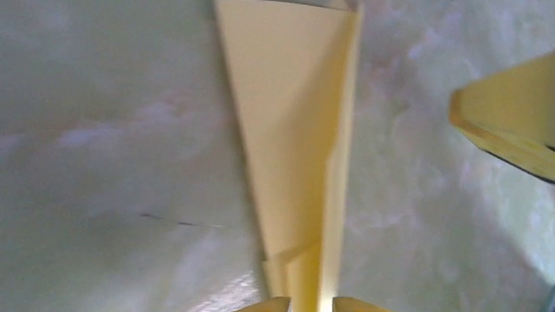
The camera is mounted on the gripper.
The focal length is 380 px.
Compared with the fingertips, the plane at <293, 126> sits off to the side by 0.3 inches left.
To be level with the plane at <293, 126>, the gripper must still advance 3.3 inches.
